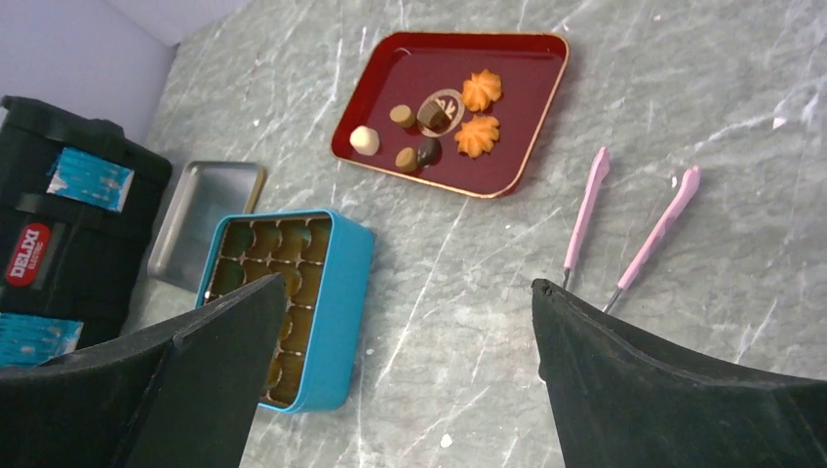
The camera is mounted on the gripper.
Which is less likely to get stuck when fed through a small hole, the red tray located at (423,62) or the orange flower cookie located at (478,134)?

The orange flower cookie

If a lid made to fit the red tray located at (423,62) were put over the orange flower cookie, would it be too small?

No

